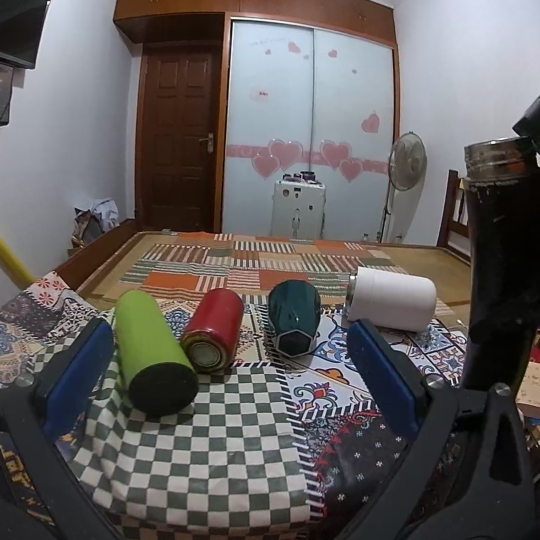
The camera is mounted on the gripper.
### Tell me how wide the red cup at pixel (213, 332) is. Measure in centimeters. Reply in plain English.
Edge to edge, the red cup at pixel (213, 332) spans 5.9 centimetres.

### The red cup at pixel (213, 332) is how far from the white cup at pixel (395, 302)? Measure in centimeters. Reply in plain English.
Going straight from the white cup at pixel (395, 302) to the red cup at pixel (213, 332) covers 25.2 centimetres.

### Identify the one closer to the camera: the teal cup at pixel (294, 320) or the door. Reply in plain English.
Looking at the teal cup at pixel (294, 320) and the door, what sits nearer the lens is the teal cup.

### Do you think the white cup at pixel (395, 302) or the table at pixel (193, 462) is closer to the camera? Reply in plain English.
Measured from the camera, the closer of the white cup at pixel (395, 302) and the table is the table.

